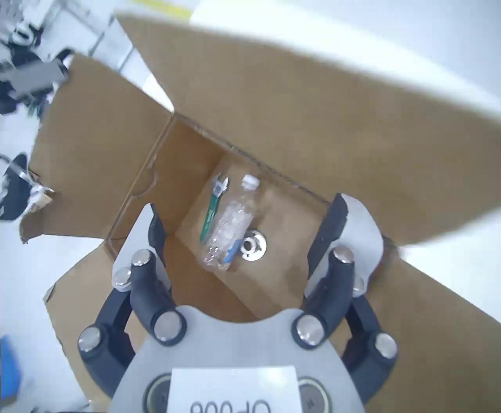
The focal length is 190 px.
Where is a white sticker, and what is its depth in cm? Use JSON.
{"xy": [233, 387], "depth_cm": 4.5}
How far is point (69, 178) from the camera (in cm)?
22.2
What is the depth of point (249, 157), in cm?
21.4
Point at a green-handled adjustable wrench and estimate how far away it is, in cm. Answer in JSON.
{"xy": [213, 207], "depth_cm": 39.3}
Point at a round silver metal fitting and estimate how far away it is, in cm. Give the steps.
Location: (252, 244)
Opposite edges: (248, 261), (259, 232)
Apparent span = √((259 - 248)² + (261 - 232)²) = 31 px
Real span ≈ 5.8 cm
Distance from the camera = focal length · real span / apparent span = 190 · 5.8 / 31 = 35.5 cm
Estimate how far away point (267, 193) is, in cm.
35.4
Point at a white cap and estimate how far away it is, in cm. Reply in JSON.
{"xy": [250, 182], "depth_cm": 33.7}
